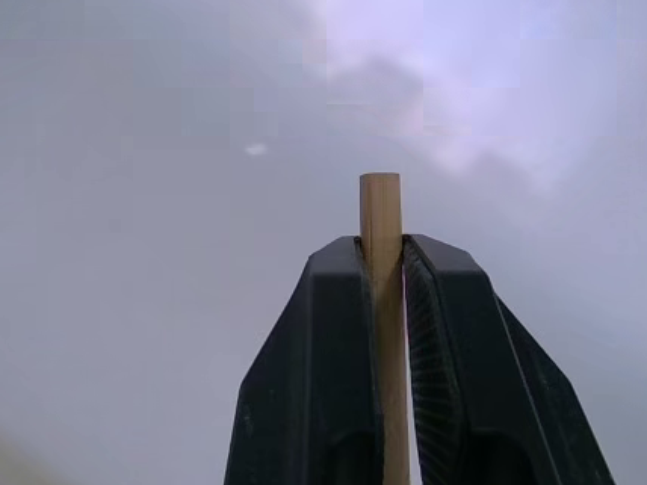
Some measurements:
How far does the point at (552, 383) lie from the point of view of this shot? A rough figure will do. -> The camera is 3 inches from the point at (552, 383).
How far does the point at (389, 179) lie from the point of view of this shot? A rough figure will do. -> The camera is 4 inches from the point at (389, 179).
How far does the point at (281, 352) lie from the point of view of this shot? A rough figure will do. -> The camera is 3 inches from the point at (281, 352).
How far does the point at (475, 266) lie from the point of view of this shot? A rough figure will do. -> The camera is 3 inches from the point at (475, 266).
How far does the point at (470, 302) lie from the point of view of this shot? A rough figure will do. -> The camera is 3 inches from the point at (470, 302).
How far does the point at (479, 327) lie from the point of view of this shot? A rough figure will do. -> The camera is 3 inches from the point at (479, 327).
